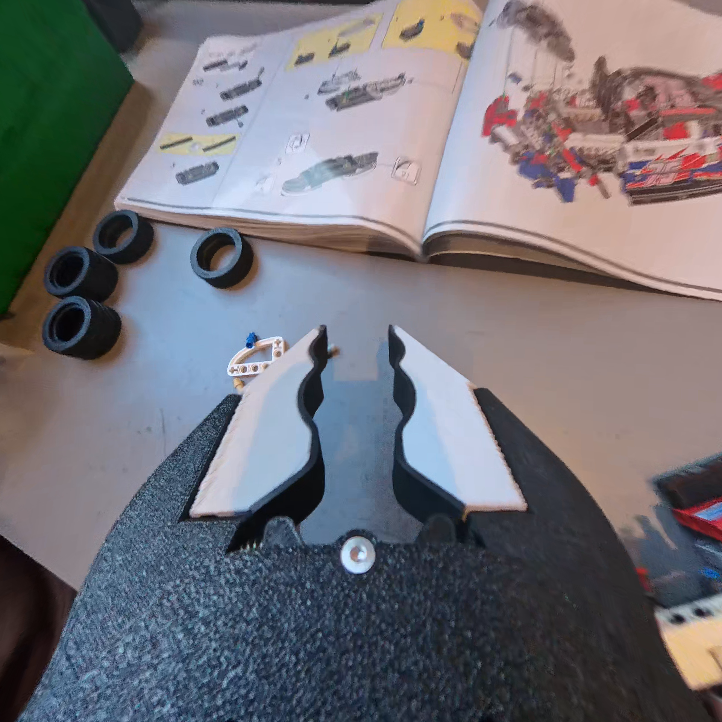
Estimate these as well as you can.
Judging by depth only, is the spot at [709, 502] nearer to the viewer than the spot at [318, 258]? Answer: yes
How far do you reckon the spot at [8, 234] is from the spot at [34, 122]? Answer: 9.1 cm
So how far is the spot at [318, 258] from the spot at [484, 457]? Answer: 17.8 cm
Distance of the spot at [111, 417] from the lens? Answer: 21.4 cm
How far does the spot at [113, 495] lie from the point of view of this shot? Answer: 19.9 cm
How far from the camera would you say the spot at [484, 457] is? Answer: 7.4 cm
